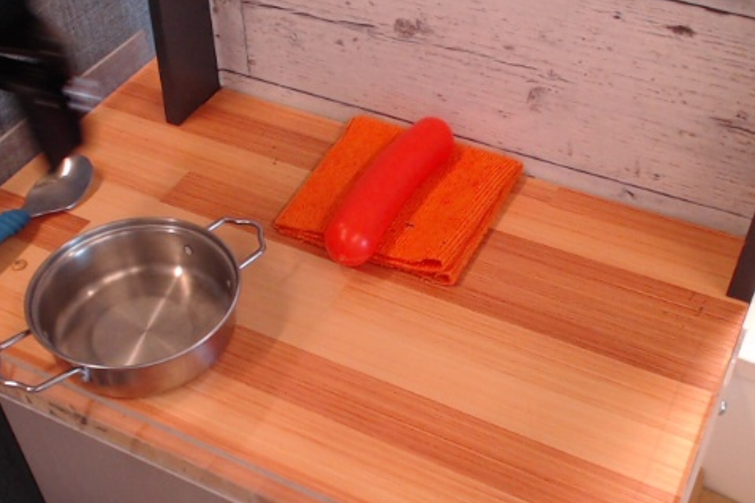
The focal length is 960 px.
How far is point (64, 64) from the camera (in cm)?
37.5
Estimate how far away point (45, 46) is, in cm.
37.1
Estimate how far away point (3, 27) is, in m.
0.38
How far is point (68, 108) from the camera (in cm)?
38.9
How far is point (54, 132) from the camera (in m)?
0.39
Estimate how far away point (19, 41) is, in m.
0.37
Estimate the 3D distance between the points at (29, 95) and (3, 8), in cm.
3.8
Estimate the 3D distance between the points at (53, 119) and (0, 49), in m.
0.03
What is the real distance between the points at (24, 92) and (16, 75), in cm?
1.7
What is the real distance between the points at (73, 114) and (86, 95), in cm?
1.4
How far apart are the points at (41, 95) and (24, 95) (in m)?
0.008
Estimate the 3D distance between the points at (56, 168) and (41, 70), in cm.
4.7
